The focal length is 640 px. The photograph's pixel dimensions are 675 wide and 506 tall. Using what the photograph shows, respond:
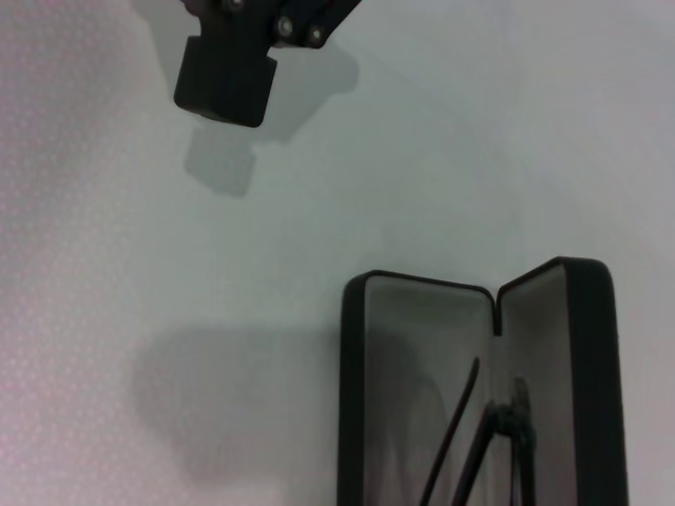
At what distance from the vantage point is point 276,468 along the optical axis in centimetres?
22.9

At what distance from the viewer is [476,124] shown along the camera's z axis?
313mm

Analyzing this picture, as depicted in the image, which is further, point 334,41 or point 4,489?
point 334,41

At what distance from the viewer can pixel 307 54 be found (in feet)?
0.872

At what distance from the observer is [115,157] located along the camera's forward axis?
0.215m

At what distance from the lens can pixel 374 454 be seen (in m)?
0.245

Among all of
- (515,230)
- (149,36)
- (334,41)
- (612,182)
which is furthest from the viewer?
(612,182)

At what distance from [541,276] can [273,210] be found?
4.07 inches

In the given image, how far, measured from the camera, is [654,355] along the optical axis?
35.3 centimetres

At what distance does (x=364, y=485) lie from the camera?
239 millimetres

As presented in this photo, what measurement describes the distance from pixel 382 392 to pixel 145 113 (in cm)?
13.6

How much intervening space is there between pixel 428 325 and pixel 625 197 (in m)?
0.172

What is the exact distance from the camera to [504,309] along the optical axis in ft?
0.885

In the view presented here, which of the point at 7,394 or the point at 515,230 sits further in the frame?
the point at 515,230

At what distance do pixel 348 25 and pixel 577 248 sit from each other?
0.165 meters

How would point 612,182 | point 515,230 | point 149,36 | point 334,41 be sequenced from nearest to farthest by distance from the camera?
point 149,36
point 334,41
point 515,230
point 612,182

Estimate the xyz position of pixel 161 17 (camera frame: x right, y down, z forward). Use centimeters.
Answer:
(-6.6, -8.6, 23.3)

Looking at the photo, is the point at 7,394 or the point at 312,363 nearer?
the point at 7,394

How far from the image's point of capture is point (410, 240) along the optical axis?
0.279 meters

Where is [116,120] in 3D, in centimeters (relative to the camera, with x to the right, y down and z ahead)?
(-7.7, -4.5, 21.7)

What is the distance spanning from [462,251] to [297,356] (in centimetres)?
9.8

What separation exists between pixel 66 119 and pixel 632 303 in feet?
0.966

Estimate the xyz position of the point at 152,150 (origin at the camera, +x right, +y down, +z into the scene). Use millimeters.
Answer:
(-67, -36, 223)
